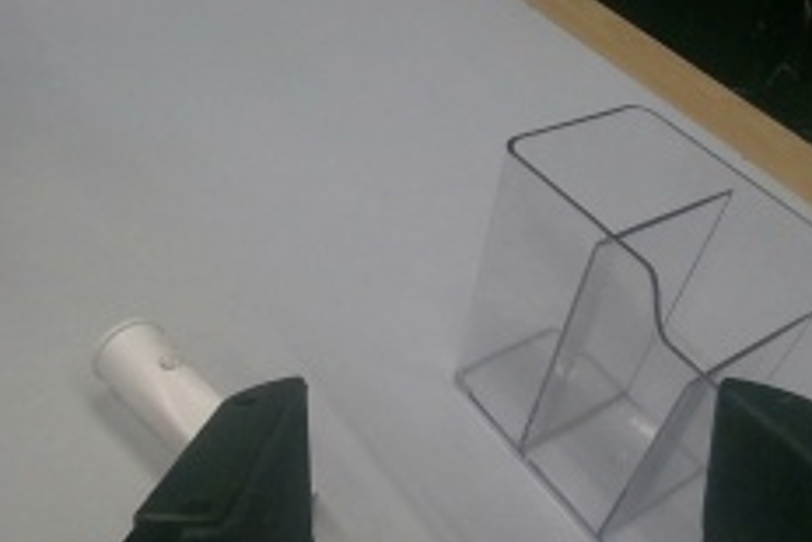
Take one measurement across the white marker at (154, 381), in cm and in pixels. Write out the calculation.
Real size ≈ 2.2 cm
Endpoints: (128, 406), (179, 358)
Size in pixels = √((179 − 128)² + (406 − 358)²) = 70 px
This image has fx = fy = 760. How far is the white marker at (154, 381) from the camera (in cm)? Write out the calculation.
Distance = focal length × real size / size in pixels = 760 × 2.2 / 70 = 23.9 cm
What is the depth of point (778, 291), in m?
0.22
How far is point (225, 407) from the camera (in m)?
0.09
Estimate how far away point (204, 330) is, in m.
0.29
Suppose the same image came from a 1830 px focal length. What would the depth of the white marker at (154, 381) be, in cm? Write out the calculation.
Distance = focal length × real size / size in pixels = 1830 × 2.2 / 70 = 57.5 cm
